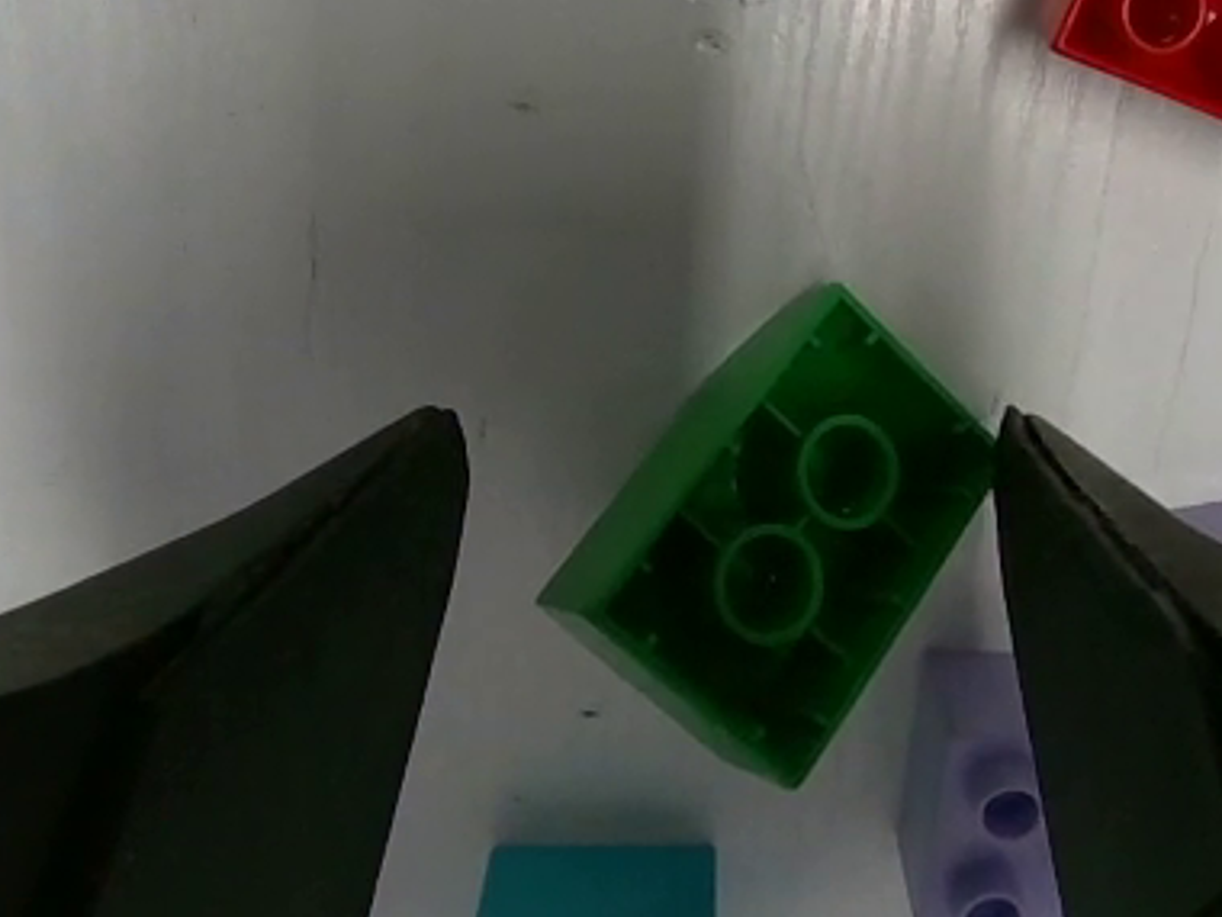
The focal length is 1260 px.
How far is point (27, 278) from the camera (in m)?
0.149
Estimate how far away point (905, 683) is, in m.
0.172
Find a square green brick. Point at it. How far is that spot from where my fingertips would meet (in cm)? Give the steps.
Where the fingertips would meet: pixel (725, 439), depth ≈ 14.9 cm
Square green brick: pixel (754, 571), depth ≈ 13.4 cm
Forward = object depth - fingertip depth = 13.4 - 14.9 = -1.5 cm
Right of the fingertips ≈ 0.4 cm
Down from the fingertips ≈ 1.2 cm
Straight-line distance = √(forward² + right² + down²) = √((-1.5)² + 0.4² + 1.2²) = 2.0 cm
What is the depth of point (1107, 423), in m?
0.163
